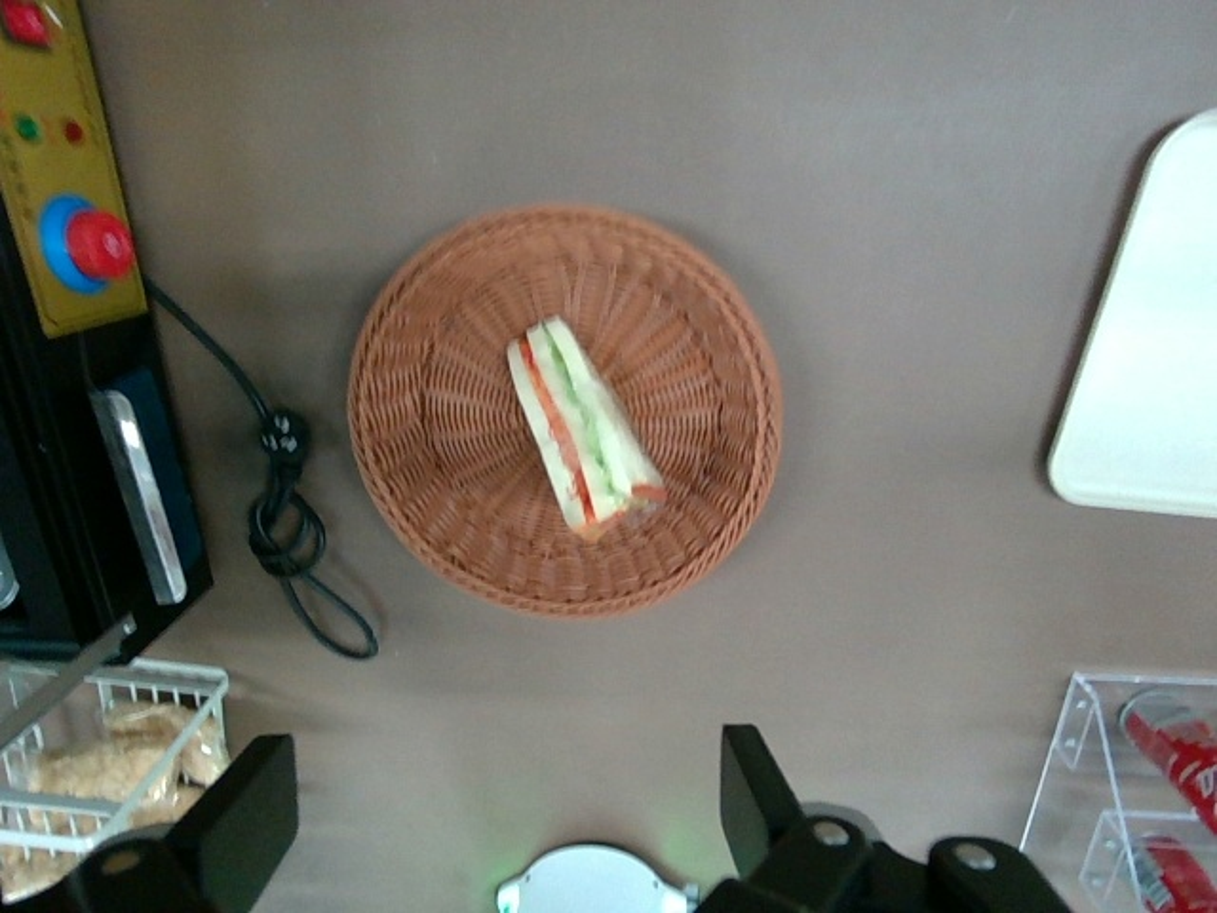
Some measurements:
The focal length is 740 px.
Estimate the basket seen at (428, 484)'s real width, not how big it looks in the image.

29.1 centimeters

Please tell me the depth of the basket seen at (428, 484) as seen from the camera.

55.3 centimeters

